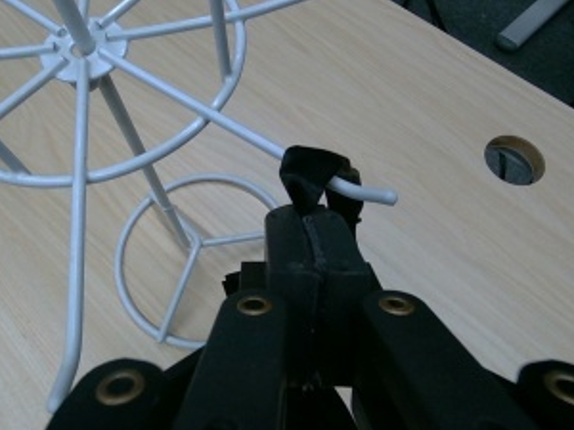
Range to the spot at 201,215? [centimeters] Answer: It's about 32.6 centimeters away.
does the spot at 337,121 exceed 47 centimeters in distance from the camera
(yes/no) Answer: no
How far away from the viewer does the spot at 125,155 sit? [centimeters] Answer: 34.6 centimeters, roughly.
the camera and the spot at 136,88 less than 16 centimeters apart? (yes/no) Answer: no
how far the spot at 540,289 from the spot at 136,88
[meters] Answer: It's about 0.372 meters.
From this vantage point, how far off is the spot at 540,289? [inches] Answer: About 12.3 inches from the camera.
